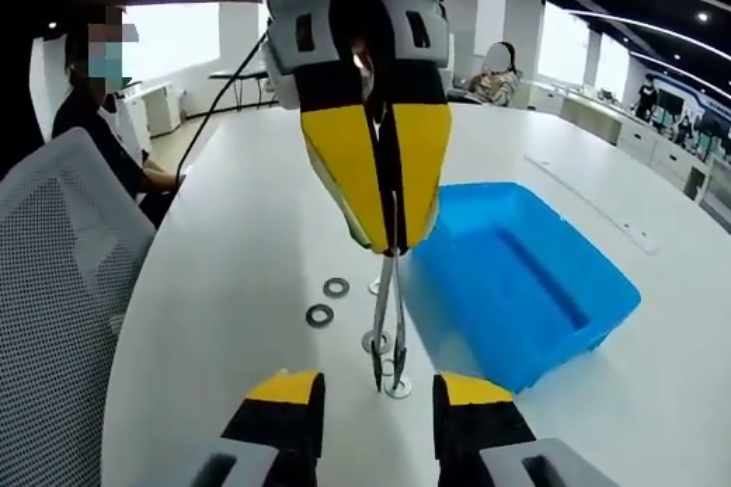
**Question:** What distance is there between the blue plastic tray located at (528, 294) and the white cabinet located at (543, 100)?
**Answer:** 132.0 inches

